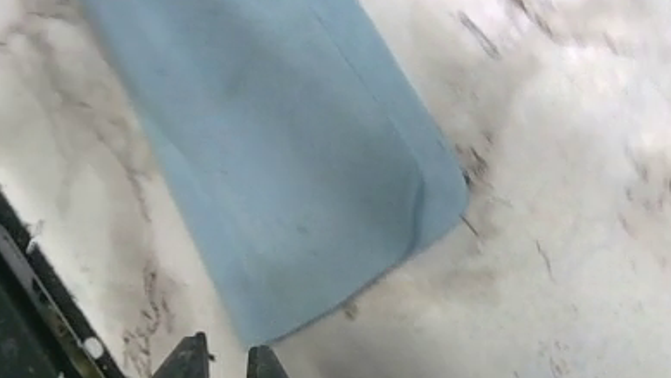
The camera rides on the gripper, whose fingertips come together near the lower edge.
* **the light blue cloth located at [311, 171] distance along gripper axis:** 50mm
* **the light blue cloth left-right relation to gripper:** right
